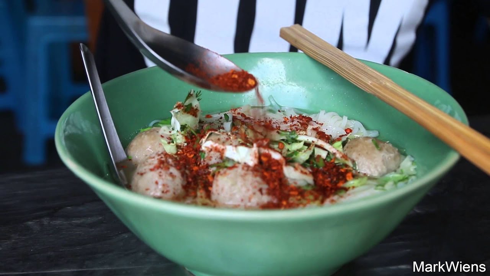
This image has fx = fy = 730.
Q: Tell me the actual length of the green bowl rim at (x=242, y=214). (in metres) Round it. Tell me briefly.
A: Probably 0.16 metres.
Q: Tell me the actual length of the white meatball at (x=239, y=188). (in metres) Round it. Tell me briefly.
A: Probably 0.03 metres.
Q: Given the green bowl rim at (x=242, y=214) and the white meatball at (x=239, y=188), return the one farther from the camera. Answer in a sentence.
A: It would be the white meatball.
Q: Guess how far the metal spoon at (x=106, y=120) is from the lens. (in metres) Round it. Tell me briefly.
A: About 0.40 metres from the camera.
